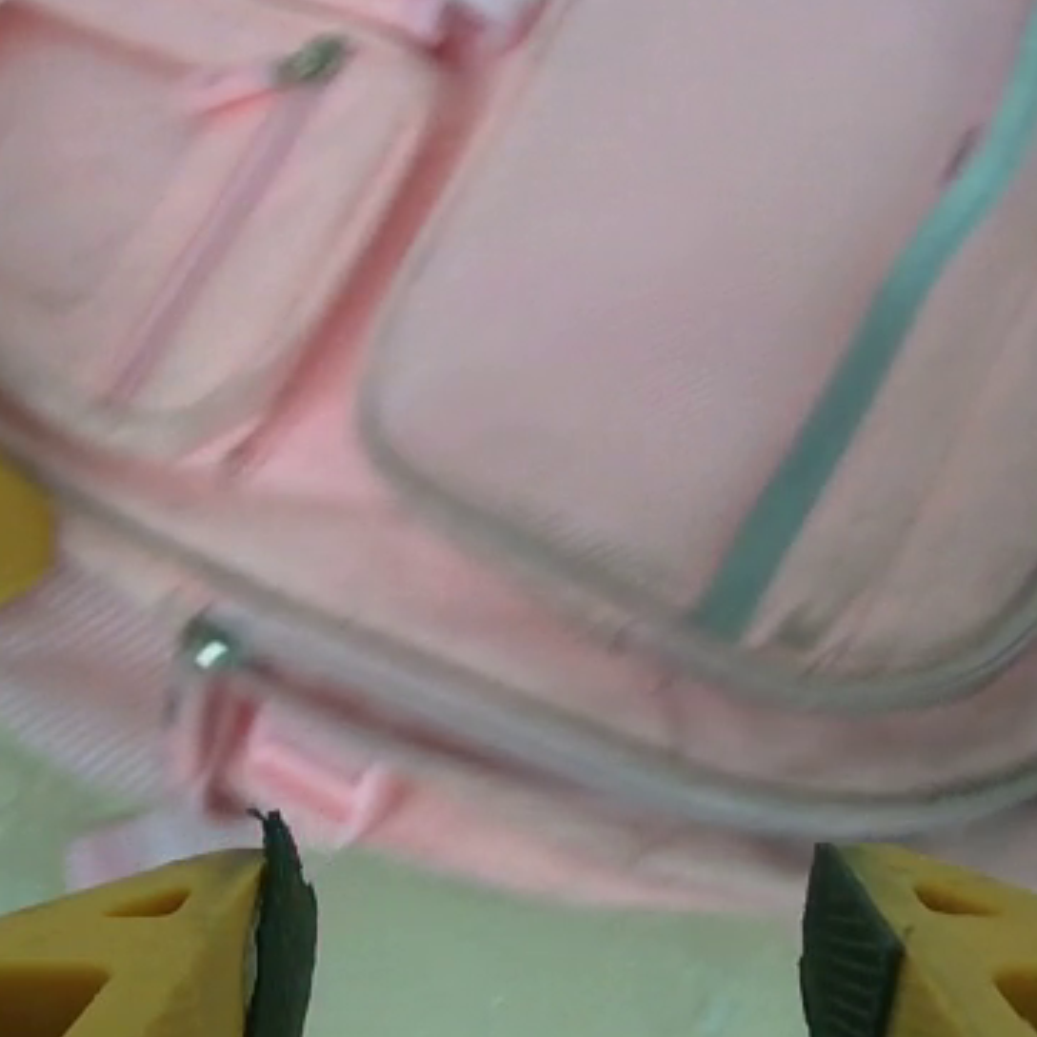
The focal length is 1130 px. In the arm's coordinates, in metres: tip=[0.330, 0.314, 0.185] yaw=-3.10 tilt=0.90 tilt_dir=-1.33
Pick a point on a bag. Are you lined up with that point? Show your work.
Bag: pixel (781, 244)
Spot straight below the gripper: (738, 947)
Gap right in the image: about 0.023 m
Gap up in the image: about 0.126 m
Image right, in the arm's axes = (cos(yaw), sin(yaw)) = (cos(-3.10), sin(-3.10)) = (-0.999, -0.042)
Image up, in the arm's axes = (-sin(yaw), cos(yaw)) = (0.042, -0.999)
Move = gap right * image right + gap up * image up = 0.023 * (-0.999, -0.042) + 0.126 * (0.042, -0.999) = (-0.018, -0.127) m
New position = tip + move = (0.330, 0.314) + (-0.018, -0.127) = (0.312, 0.187) m
Length of the move = sqrt((-0.018)^2 + (-0.127)^2) = 0.128 m
Lined up (within 0.02 m)? 0.128 >= 0.02, so no
